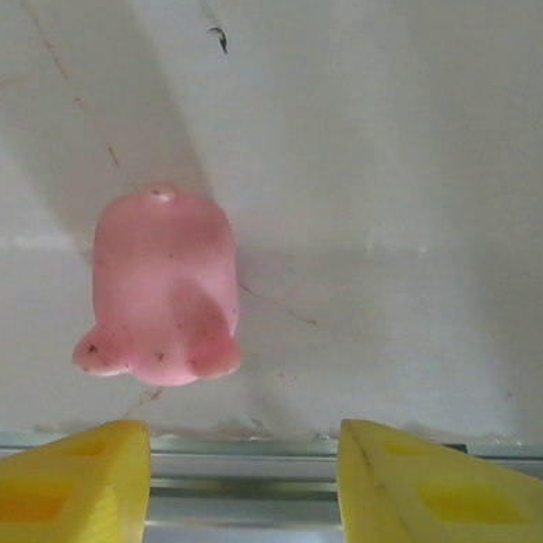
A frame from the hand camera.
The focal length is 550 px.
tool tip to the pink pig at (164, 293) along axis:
0.02 meters
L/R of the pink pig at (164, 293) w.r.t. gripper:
Left
